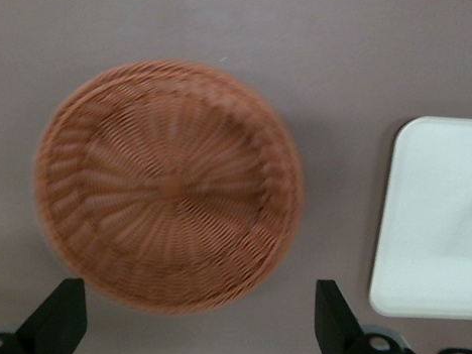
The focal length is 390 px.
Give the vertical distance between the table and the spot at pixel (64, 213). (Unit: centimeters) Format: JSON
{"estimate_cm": 3.7}
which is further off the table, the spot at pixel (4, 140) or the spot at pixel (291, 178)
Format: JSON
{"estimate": "spot at pixel (291, 178)"}
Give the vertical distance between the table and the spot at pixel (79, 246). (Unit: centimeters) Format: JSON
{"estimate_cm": 3.8}
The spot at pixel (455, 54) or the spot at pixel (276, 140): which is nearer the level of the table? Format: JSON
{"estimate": "spot at pixel (455, 54)"}
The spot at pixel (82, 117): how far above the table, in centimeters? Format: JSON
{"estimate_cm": 4.1}
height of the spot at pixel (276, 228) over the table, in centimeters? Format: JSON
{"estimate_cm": 4.6}
